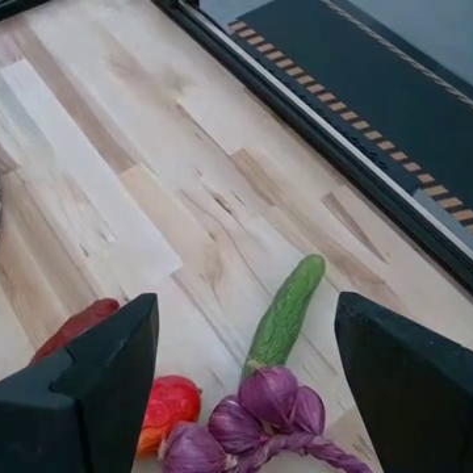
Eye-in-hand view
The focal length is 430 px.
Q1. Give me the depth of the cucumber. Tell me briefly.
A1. Along the camera's viewing axis, the cucumber is 42.1 centimetres out.

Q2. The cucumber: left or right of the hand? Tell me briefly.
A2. Relative to the gripper, the cucumber is on the right.

